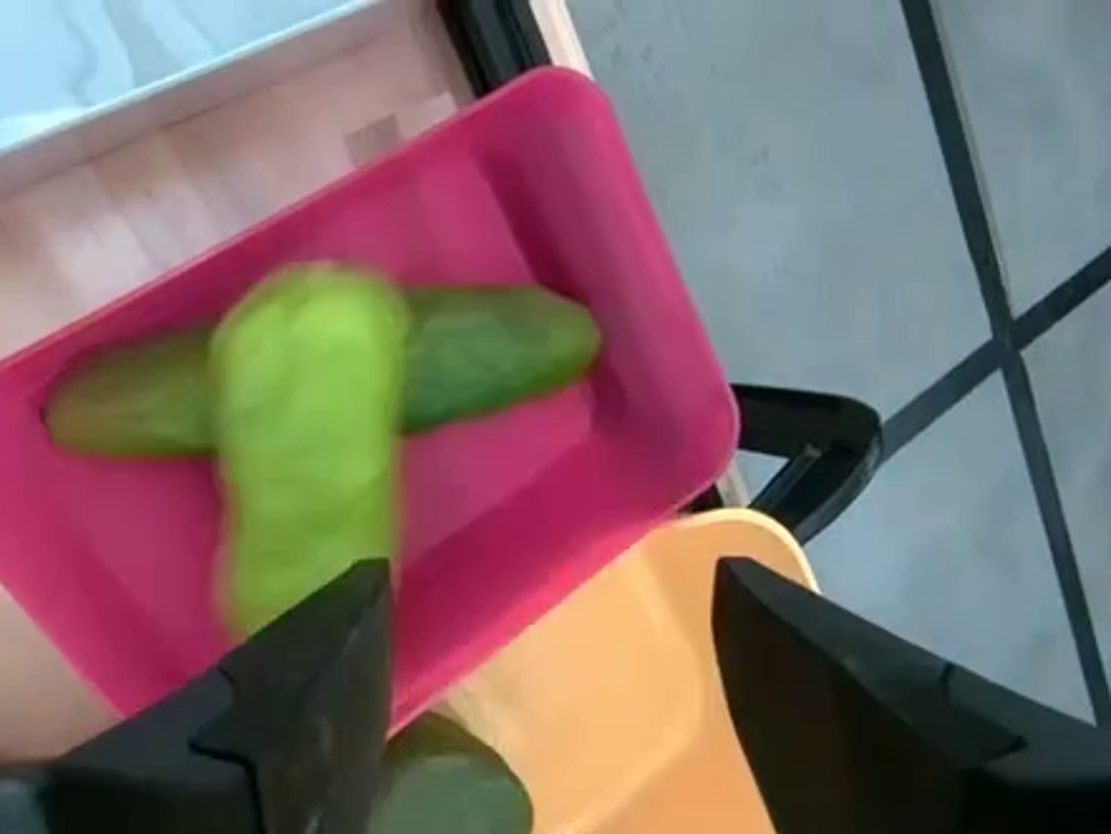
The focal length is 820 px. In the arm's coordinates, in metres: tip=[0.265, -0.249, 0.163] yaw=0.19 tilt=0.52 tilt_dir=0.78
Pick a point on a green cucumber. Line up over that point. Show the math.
Green cucumber: pixel (505, 341)
Spot straight below the gripper: (352, 507)
Error right in the image ≈ 0.054 m
Error up in the image ≈ 0.043 m
Image right, in the arm's axes = (cos(yaw), sin(yaw)) = (cos(0.19), sin(0.19)) = (0.982, 0.189)
Image up, in the arm's axes = (-sin(yaw), cos(yaw)) = (-0.189, 0.982)
Move = error right · image right + error up · image up = 0.054 · (0.982, 0.189) + 0.043 · (-0.189, 0.982) = (0.045, 0.052) m
Target = tip + move = (0.265, -0.249) + (0.045, 0.052) = (0.310, -0.197) m
Distance to move = √(0.045² + 0.052²) = 0.069 m
Lined up already (within 0.02 m)? 0.069 ≥ 0.02, so no
